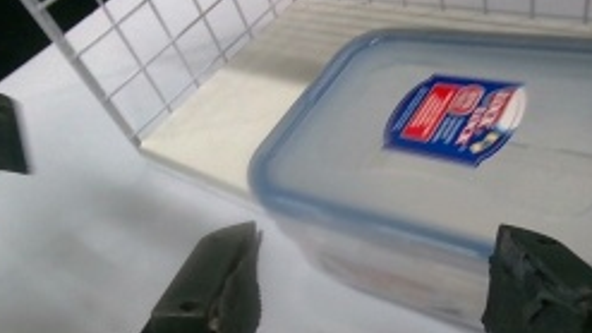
[request] Robot gripper fingers open to 0.07 metres: is the red-and-blue label narrow enough to fit between them?
[reply] yes
[request] With the gripper camera fixed, should the red-and-blue label be shifted right or left to centre it horizontally?
[reply] left
